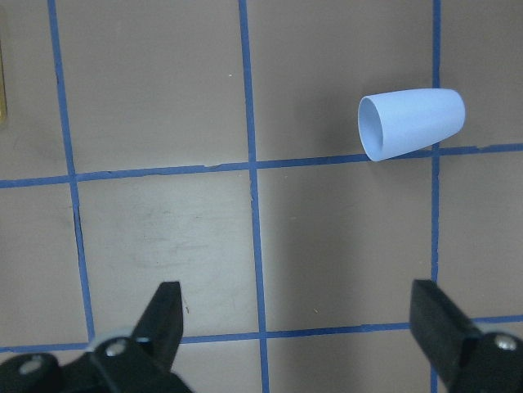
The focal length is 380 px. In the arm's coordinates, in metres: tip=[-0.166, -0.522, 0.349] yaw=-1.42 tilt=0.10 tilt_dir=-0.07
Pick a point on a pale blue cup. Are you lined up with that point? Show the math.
Pale blue cup: pixel (404, 122)
Where the gripper would land: (277, 194)
Error right in the picture ≈ 0.143 m
Error up in the picture ≈ 0.089 m
Picture right, in the arm's axes = (cos(yaw), sin(yaw)) = (cos(-1.42), sin(-1.42)) = (0.150, -0.989)
Picture up, in the arm's axes = (-sin(yaw), cos(yaw)) = (0.989, 0.150)
Move = error right × picture right + error up × picture up = 0.143 × (0.150, -0.989) + 0.089 × (0.989, 0.150) = (0.109, -0.128) m
Goal = tip + move = (-0.166, -0.522) + (0.109, -0.128) = (-0.057, -0.650) m
Distance to move = √(0.109² + (-0.128)²) = 0.168 m
Lined up (within 0.02 m)? 0.168 ≥ 0.02, so no
